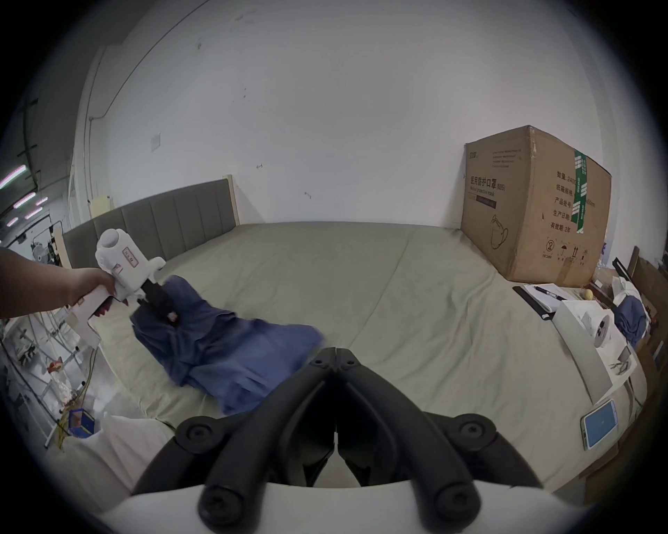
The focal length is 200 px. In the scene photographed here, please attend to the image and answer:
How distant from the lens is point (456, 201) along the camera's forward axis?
0.94 metres

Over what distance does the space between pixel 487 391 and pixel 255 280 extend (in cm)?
61.1

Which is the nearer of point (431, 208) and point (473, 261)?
point (473, 261)

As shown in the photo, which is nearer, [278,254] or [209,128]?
[278,254]

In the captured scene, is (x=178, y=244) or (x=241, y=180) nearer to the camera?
(x=178, y=244)

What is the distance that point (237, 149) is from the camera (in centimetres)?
111.8

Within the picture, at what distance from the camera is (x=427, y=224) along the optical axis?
1.06 meters

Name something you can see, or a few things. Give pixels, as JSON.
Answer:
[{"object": "cardboard box", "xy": [535, 210]}]

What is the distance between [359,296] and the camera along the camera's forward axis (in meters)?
0.47

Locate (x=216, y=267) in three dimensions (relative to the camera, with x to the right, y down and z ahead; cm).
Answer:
(-44.5, 0.1, 66.9)

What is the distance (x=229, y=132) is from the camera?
3.511 feet

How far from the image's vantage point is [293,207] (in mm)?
1221

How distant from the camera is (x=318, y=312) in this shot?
1.382ft

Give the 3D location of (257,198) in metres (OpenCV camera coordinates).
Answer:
(-0.530, -0.476, 1.256)

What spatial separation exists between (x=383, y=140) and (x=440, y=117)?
0.36 meters

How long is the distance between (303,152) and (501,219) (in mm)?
1064

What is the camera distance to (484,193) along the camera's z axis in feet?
2.14

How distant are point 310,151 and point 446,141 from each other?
77.2 cm
